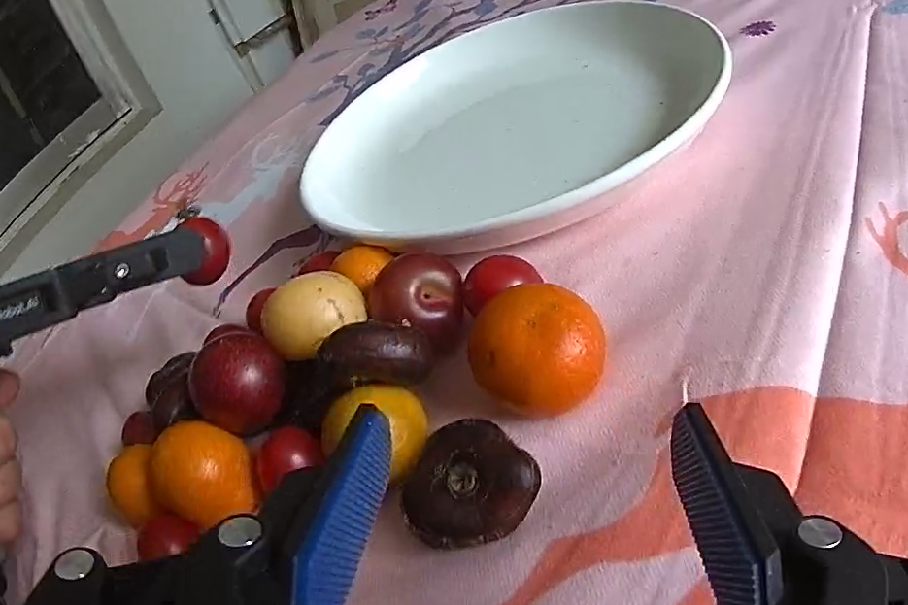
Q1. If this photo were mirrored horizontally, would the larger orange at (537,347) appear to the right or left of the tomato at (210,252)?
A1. left

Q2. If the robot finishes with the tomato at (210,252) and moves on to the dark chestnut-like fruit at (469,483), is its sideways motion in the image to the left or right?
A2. right

